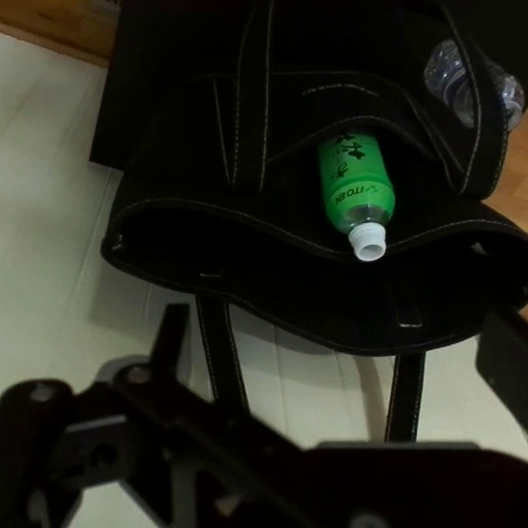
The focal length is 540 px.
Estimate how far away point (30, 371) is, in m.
0.527
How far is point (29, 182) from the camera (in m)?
0.743
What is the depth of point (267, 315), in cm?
52.8
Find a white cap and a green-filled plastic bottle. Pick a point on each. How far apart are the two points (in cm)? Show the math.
White cap: at (369, 235), depth ≈ 47.3 cm
Green-filled plastic bottle: at (356, 182), depth ≈ 49.2 cm
Offset across the image ≈ 5.1 cm
Depth offset = 49.2 − 47.3 = 1.9 cm
Straight-line distance = √(offset across the image² + depth offset²) = √(5.1² + 1.9²) = 5.4 cm
